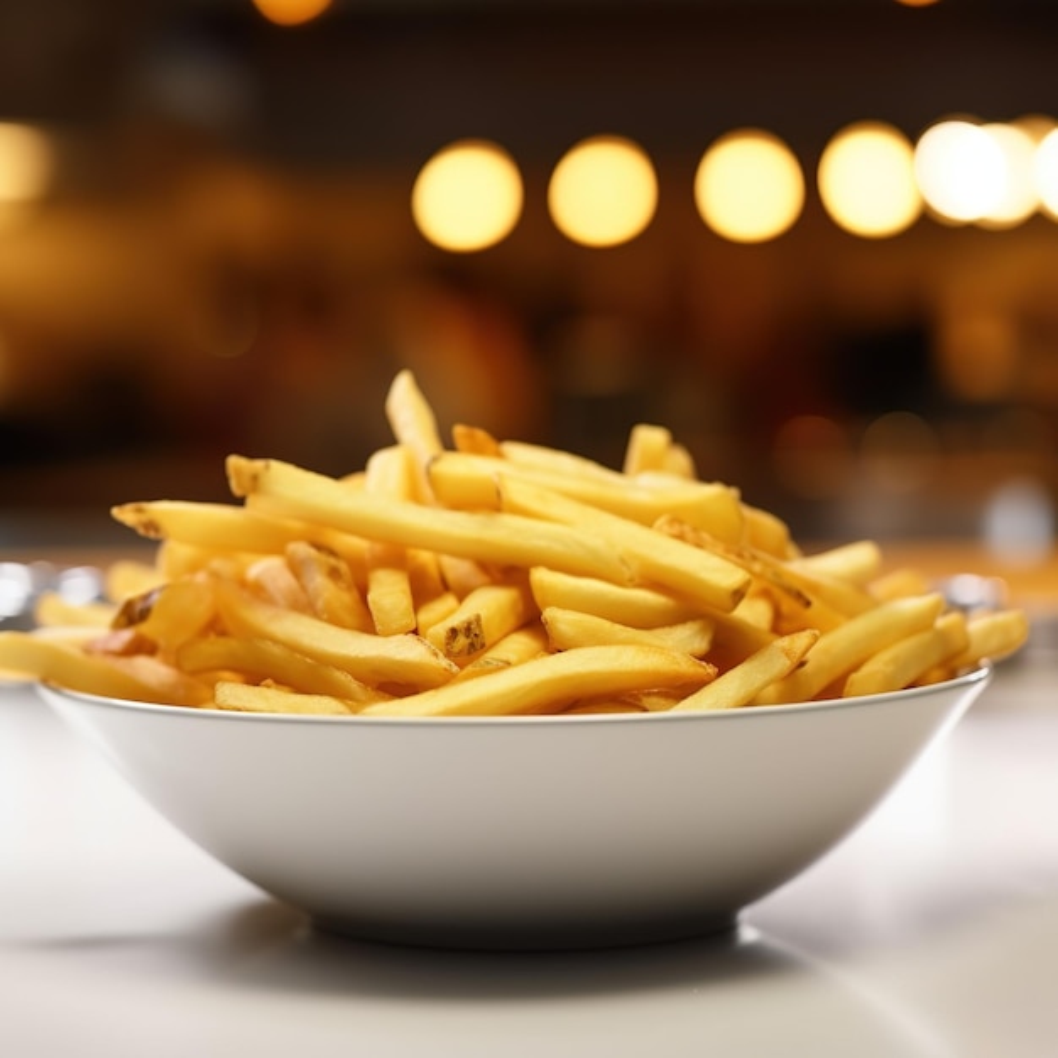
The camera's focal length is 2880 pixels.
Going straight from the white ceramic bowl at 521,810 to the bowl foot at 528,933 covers 3.6 cm.
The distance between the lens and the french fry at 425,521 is 60.1 cm.
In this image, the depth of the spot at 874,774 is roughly 59.7 cm.
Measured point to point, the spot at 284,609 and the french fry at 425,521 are 3.5 cm apart.
